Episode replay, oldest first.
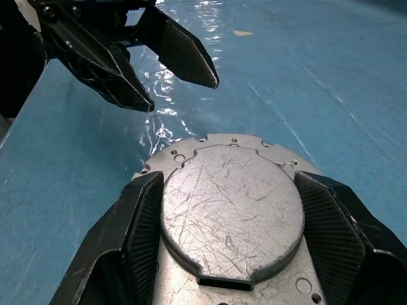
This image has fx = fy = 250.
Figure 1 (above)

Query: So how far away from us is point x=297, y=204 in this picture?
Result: approximately 87 mm
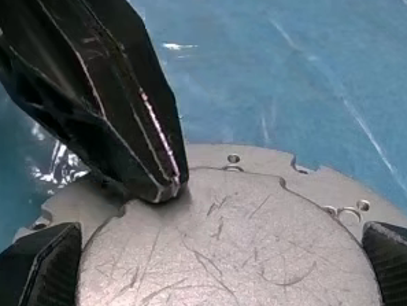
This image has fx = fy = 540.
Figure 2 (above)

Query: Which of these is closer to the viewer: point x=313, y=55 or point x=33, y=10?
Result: point x=33, y=10
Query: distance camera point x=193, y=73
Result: approximately 224 mm
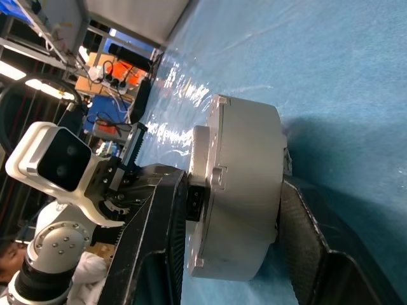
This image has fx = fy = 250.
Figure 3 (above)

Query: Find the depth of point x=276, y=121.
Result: approximately 103 mm
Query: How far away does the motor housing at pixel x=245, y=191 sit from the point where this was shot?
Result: approximately 89 mm
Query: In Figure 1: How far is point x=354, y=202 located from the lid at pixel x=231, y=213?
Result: approximately 36 mm
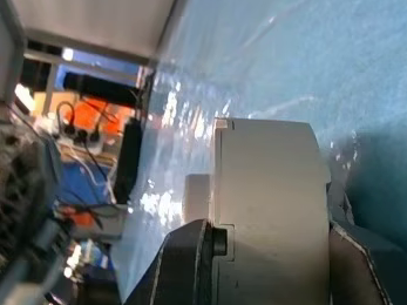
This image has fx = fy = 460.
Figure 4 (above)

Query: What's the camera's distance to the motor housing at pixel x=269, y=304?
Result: approximately 91 mm
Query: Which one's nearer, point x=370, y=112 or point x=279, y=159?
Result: point x=279, y=159
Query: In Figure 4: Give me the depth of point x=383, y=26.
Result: approximately 145 mm
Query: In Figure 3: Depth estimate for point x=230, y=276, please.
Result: approximately 103 mm
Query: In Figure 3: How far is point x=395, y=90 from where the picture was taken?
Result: approximately 91 mm
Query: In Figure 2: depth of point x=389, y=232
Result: approximately 95 mm
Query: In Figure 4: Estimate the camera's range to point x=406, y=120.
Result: approximately 123 mm
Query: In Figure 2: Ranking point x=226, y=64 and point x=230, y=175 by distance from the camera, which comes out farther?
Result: point x=226, y=64
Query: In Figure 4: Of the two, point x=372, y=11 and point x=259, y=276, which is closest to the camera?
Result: point x=259, y=276
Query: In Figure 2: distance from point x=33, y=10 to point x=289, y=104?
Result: approximately 120 mm
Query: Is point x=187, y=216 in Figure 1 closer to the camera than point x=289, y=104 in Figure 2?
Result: yes
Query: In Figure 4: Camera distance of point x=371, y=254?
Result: approximately 74 mm
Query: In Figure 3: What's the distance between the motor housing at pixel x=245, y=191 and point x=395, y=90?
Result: approximately 67 mm
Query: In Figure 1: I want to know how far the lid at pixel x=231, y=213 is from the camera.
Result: approximately 85 mm
